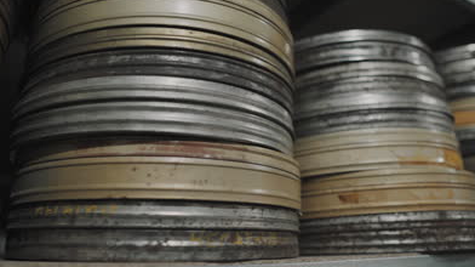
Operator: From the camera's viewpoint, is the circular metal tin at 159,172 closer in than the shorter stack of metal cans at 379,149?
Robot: yes
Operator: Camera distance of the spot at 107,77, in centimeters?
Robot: 49.5
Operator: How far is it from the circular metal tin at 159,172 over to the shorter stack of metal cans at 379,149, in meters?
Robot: 0.312
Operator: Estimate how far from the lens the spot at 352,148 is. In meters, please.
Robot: 0.657
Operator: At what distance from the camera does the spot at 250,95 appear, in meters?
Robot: 0.533
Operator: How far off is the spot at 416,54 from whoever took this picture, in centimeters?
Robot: 73.2
